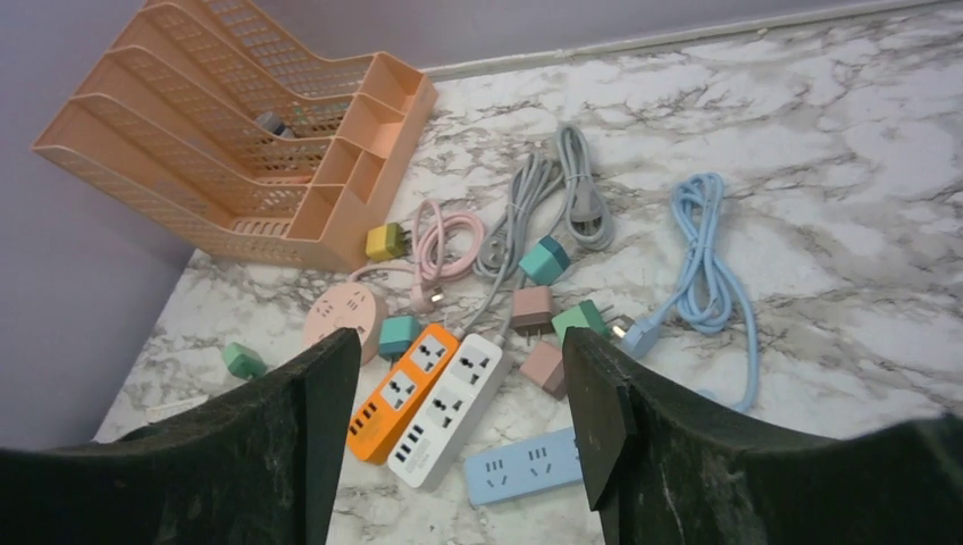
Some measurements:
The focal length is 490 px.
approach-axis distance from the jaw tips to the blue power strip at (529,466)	6.7cm
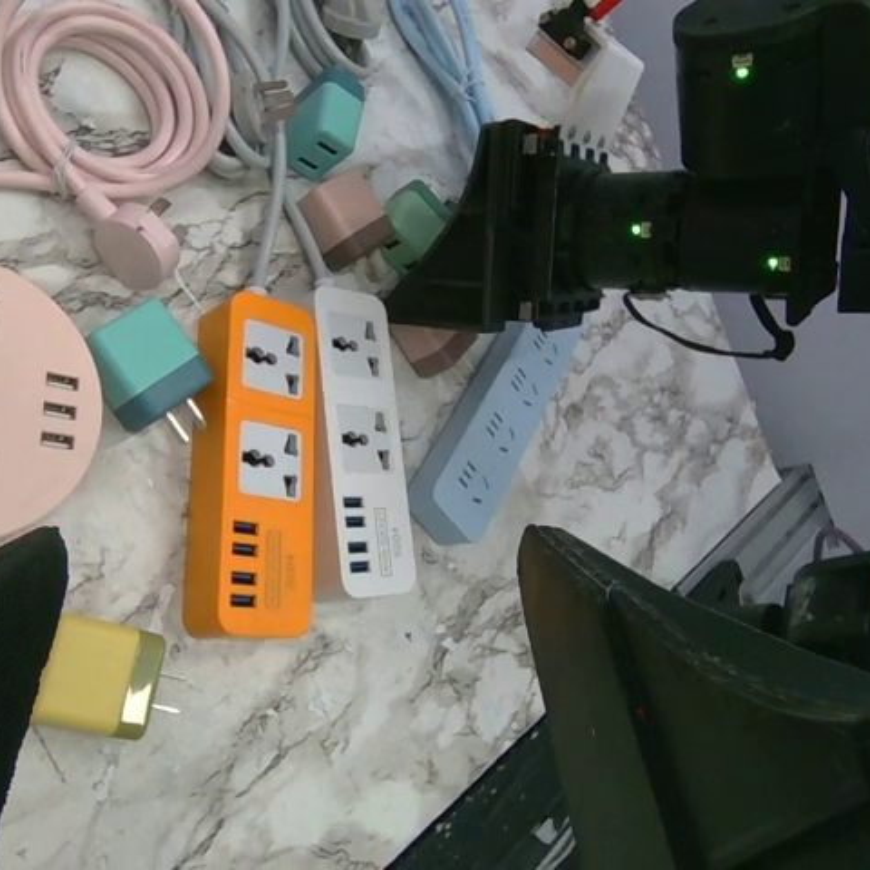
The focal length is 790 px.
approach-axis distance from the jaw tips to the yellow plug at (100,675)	4.1cm
